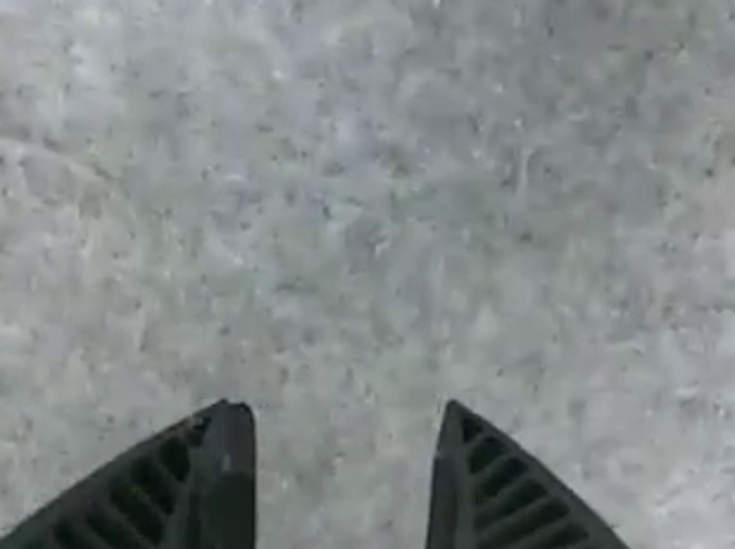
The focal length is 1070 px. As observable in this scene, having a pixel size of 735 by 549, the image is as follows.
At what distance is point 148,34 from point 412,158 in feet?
0.216

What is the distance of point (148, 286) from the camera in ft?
0.799

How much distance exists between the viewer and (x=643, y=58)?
25.5 centimetres

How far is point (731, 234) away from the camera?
266 millimetres

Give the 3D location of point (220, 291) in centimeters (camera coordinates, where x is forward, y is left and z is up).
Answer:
(24.6, 3.4, -0.4)

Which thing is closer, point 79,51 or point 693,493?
point 79,51

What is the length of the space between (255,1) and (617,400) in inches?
5.12

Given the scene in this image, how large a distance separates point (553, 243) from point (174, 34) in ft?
0.331

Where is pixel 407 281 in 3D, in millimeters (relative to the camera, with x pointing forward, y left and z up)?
(254, -10, -2)

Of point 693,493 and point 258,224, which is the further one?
point 693,493

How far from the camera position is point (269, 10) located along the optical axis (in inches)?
9.38

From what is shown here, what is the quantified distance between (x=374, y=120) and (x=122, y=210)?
0.061 m

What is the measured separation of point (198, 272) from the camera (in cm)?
24.5

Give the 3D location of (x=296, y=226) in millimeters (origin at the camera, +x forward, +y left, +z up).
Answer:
(247, 17, 11)

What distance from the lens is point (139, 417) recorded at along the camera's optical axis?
24.8 cm

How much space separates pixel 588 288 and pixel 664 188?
0.030 meters

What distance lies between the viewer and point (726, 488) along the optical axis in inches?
10.90

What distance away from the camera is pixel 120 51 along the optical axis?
23.4 centimetres

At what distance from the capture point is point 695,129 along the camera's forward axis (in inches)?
10.23
